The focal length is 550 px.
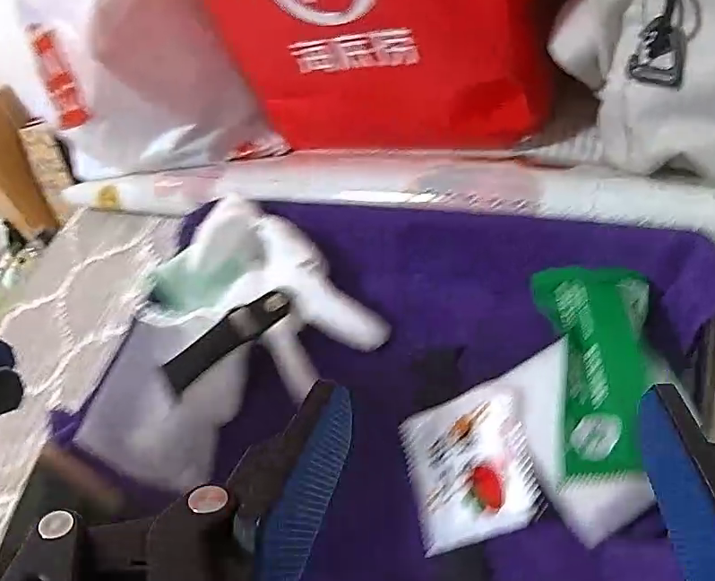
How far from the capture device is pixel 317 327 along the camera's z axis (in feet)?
1.061

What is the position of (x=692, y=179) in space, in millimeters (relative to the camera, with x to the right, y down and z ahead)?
(181, -60, 257)

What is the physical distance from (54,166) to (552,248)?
0.879 meters

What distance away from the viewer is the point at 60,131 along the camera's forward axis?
1.574 feet

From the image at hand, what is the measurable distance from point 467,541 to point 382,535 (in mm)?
45

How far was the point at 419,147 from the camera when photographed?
39.2 cm

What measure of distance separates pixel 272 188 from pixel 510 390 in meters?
0.225

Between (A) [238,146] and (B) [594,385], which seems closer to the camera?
(B) [594,385]

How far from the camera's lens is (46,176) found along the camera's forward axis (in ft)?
2.884

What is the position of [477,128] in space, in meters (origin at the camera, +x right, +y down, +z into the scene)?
(0.079, -0.110, 0.356)

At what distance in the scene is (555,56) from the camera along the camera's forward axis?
0.988 ft

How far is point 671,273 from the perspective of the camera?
0.767 feet

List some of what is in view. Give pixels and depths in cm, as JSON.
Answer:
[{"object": "purple towel", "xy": [467, 277], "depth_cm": 30.2}, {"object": "green packet", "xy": [592, 376], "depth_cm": 20.6}, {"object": "black strap", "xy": [225, 340], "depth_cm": 30.9}, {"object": "rolled white sheet", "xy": [664, 205], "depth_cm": 24.8}, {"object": "white sachet", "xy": [476, 465], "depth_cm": 21.6}, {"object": "white glove", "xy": [297, 268], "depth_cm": 32.3}]

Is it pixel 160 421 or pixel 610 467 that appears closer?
pixel 610 467

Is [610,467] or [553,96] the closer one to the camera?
[610,467]

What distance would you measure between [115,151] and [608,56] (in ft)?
1.352

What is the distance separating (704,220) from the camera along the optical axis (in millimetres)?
235

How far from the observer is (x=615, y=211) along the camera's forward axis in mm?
259
